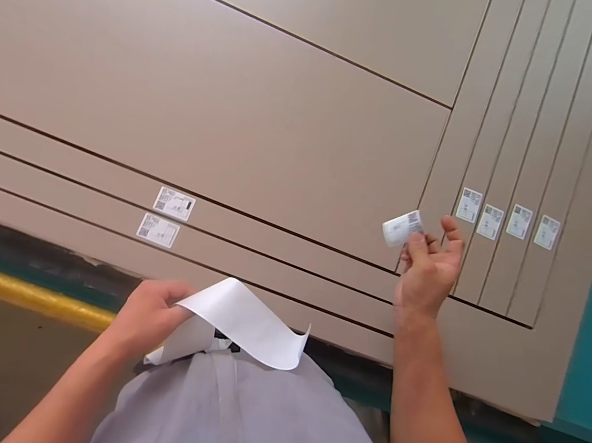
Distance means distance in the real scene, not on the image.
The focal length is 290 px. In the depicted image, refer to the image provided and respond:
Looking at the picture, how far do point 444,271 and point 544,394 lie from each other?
16.40 inches

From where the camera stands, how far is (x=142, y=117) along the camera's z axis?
0.786 m

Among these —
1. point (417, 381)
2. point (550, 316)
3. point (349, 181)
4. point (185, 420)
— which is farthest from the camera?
point (349, 181)

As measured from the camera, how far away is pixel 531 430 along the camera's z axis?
0.570 m

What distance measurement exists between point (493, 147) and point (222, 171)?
0.669 meters

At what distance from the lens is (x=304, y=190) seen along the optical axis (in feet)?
2.734

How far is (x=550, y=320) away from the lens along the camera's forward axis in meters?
0.557

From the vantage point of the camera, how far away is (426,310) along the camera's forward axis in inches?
14.73

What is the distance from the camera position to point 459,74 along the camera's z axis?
586 millimetres

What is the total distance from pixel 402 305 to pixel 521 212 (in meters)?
0.378

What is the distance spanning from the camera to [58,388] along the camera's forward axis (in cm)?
31.2

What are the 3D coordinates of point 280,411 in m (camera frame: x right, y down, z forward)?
(-0.015, 0.188, 0.291)

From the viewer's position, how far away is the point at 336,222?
0.772 m

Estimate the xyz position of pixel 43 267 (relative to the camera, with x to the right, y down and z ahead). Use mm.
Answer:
(-422, 78, 492)

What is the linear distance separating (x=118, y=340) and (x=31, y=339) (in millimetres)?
1341

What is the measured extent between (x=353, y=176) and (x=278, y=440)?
612 mm

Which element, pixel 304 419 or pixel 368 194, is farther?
pixel 368 194

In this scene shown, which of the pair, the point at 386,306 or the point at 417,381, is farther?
the point at 386,306

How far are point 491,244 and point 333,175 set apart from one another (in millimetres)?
394

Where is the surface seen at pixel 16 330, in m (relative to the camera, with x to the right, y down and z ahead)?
(-1.150, 0.449, 1.213)

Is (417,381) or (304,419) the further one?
(417,381)

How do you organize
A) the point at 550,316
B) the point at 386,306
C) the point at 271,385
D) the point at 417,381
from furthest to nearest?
1. the point at 550,316
2. the point at 386,306
3. the point at 417,381
4. the point at 271,385

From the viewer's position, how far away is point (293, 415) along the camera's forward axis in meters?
0.288
